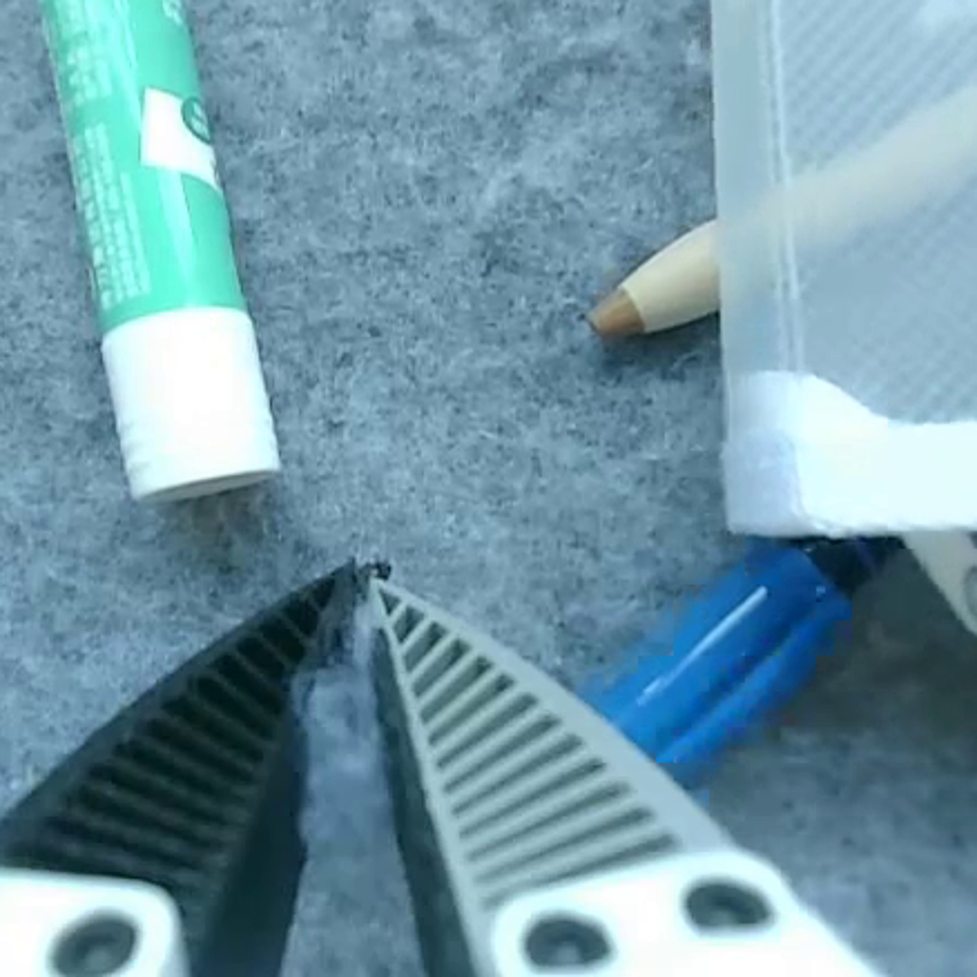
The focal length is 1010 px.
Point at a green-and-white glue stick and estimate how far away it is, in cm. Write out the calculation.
Location: (157, 197)
Edge pixels: (79, 208), (217, 181)
Apparent size = √((217 - 79)² + (208 - 181)²) = 141 px
Physical size ≈ 1.8 cm
Distance = focal length · physical size / apparent size = 1010 · 1.8 / 141 = 12.9 cm
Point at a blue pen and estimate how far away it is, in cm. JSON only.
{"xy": [726, 656], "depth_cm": 12.4}
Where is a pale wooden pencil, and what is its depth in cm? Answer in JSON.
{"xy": [656, 291], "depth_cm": 13.0}
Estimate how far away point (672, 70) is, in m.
0.139
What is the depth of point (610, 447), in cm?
13.6
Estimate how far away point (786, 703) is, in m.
0.131
